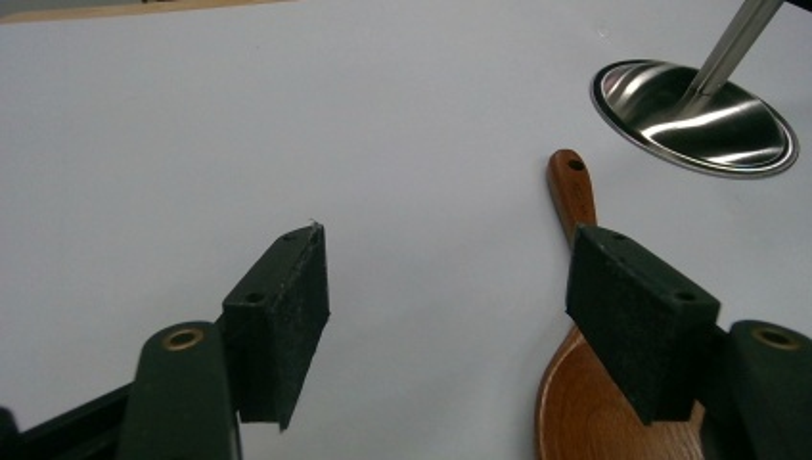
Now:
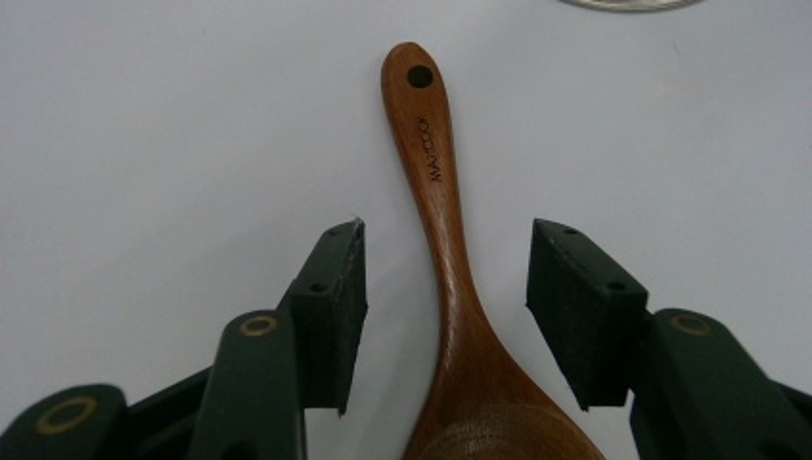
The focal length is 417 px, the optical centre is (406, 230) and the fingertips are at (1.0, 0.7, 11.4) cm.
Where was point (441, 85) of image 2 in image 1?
[587, 173]
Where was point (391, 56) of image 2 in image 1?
[558, 152]
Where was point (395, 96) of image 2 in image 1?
[560, 170]
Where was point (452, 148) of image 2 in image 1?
[593, 203]
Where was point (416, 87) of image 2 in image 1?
[573, 169]
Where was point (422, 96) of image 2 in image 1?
[577, 174]
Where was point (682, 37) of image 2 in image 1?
[743, 193]
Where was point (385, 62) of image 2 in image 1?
[552, 156]
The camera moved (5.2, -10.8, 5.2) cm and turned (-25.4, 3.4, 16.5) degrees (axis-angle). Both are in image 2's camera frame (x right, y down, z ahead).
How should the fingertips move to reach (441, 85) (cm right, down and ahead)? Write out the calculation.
Same point in image 1: (587, 173)
Lens distortion: small
Without the rotation = (587, 173) rotated by (25.4, -3.4, -16.5) degrees = (535, -96)
Shift in y = -96 − 85 = -181 px
Pixels from centre = -96 − 230 = -326 px
Depth = (focal length × move down − pixels from centre × move ahead) / shift = (417 × (-10.8) − (-326) × 5.2) / (-181) = (-4503.6 − (-1695.2)) / (-181) = -2808.4 / (-181) = 15.5 cm
Right of the camera = (x − centre x) × depth / focal length = (441 − 406) × 15.5 / 417 = 1.3 cm
Down from the camera = (y − centre y) × depth / focal length = (85 − 230) × 15.5 / 417 = -5.4 cm
From the fingertips = (right, down, depth) − fingertips = (1.3, -5.4, 15.5) − (1.0, 0.7, 11.4) = (0.3, -6.1, 4.1) cm
Between the fingers? no
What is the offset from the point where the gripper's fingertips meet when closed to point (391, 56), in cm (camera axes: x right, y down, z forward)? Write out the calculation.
Same point in image 1: (558, 152)
Lens distortion: small
Without the rotation = (558, 152) rotated by (25.4, -3.4, -16.5) degrees = (498, -116)
Shift in y = -116 − 56 = -172 px
Pixels from centre = -116 − 230 = -346 px
Depth = (focal length × move down − pixels from centre × move ahead) / shift = (417 × (-10.8) − (-346) × 5.2) / (-172) = (-4503.6 − (-1799.2)) / (-172) = -2704.4 / (-172) = 15.7 cm
Right of the camera = (x − centre x) × depth / focal length = (391 − 406) × 15.7 / 417 = -0.6 cm
Down from the camera = (y − centre y) × depth / focal length = (56 − 230) × 15.7 / 417 = -6.6 cm
From the fingertips = (right, down, depth) − fingertips = (-0.6, -6.6, 15.7) − (1.0, 0.7, 11.4) = (-1.6, -7.3, 4.3) cm
Between the fingers? no
